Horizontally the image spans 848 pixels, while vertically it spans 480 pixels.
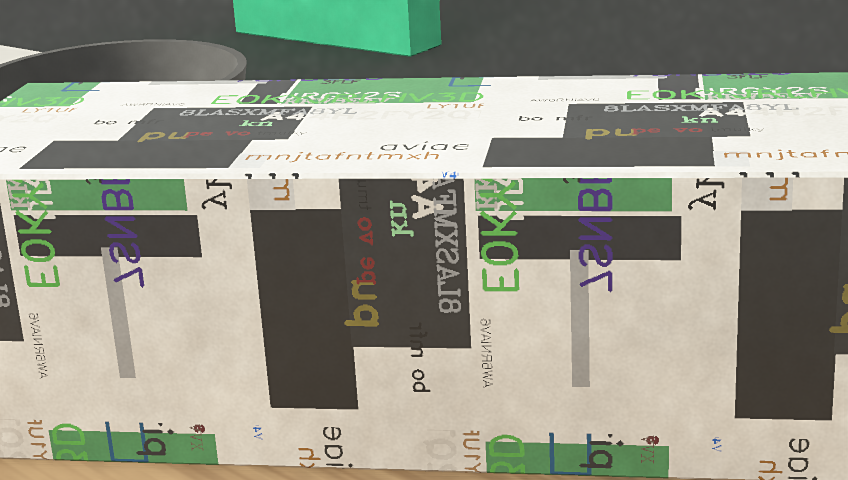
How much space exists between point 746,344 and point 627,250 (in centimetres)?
2.9

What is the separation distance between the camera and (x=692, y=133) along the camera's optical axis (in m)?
0.274

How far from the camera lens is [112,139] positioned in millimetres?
291

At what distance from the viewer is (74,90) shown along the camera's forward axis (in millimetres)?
329

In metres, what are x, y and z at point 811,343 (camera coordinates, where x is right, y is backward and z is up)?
(0.071, -0.261, -0.019)

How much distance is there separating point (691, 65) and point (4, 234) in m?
2.726

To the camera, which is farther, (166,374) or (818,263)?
(166,374)

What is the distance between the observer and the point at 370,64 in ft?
10.014

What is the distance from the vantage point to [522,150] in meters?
0.270

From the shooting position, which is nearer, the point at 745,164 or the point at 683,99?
the point at 745,164

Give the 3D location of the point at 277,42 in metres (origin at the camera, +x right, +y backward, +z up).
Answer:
(-0.338, -3.285, 0.455)

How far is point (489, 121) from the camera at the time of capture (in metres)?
0.289

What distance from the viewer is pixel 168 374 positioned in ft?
0.931

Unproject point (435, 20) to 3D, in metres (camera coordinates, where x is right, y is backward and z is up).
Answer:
(0.025, -3.137, 0.483)

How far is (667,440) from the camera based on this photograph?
10.75 inches

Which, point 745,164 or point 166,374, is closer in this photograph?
point 745,164

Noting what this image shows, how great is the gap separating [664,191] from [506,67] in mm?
2740

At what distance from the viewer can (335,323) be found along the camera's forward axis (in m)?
0.274

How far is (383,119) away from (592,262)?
0.058 m

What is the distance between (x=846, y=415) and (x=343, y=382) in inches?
3.76

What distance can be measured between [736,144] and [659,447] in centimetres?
6.0
